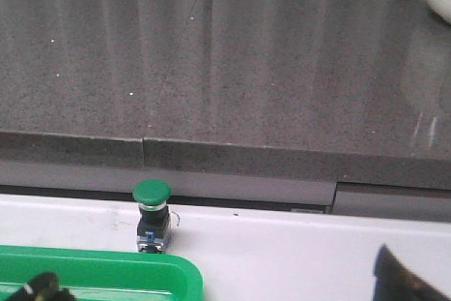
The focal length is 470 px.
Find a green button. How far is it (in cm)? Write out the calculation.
Location: (152, 193)
Opposite edges: (133, 192), (170, 192)
Apparent span = 170 - 133 = 37 px
Actual span ≈ 3.7 cm
Depth = focal length · actual span / apparent span = 470 · 3.7 / 37 = 47.0 cm
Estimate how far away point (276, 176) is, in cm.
54.4
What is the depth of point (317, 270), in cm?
50.2
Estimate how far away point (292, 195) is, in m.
0.577
